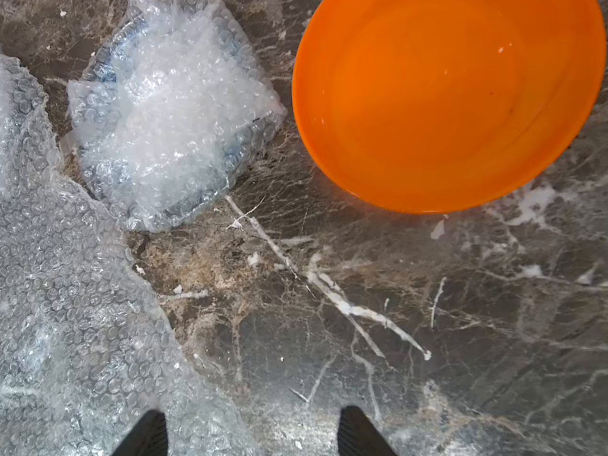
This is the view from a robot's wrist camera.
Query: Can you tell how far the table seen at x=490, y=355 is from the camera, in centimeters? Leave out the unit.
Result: 19.2
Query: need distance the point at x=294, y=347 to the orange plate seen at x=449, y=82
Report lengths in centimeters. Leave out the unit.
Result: 17.7
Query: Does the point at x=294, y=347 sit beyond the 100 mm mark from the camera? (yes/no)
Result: yes
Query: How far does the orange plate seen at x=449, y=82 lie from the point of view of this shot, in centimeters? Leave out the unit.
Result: 21.1
